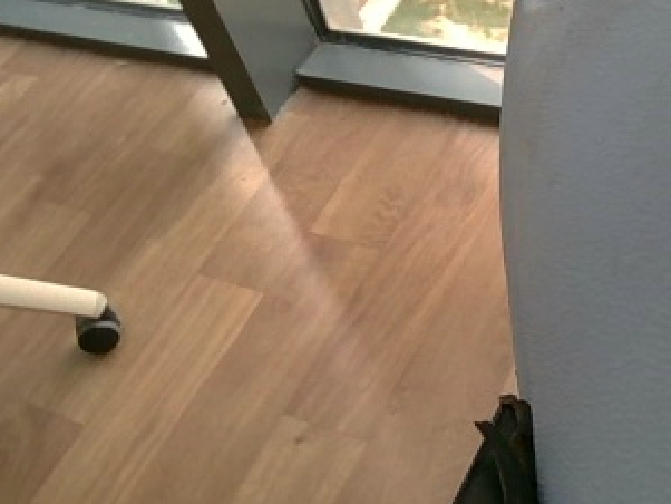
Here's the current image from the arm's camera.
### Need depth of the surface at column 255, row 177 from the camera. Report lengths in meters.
1.228

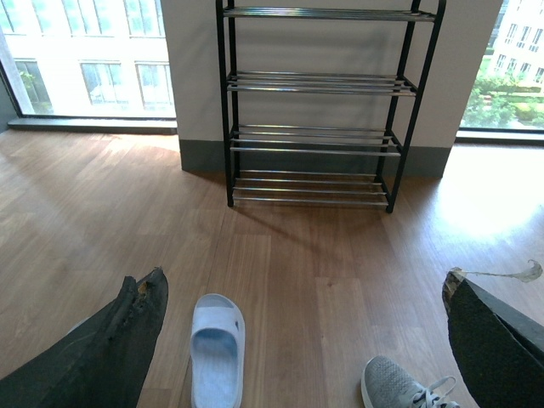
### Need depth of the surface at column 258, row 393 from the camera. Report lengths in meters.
0.576

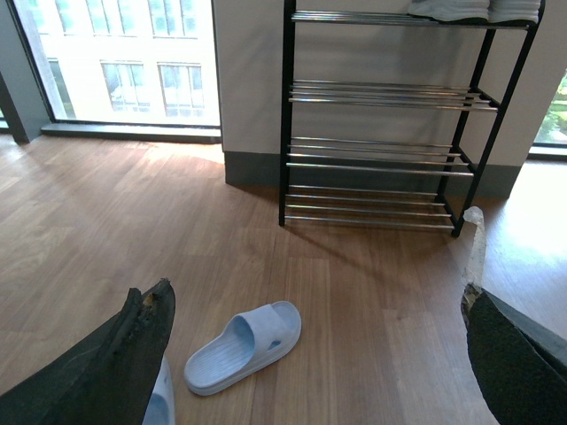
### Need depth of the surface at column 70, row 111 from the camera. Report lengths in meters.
1.648

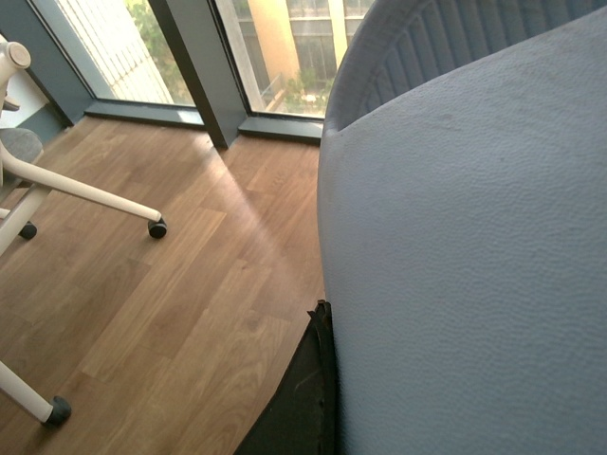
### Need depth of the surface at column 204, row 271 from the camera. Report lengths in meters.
0.972

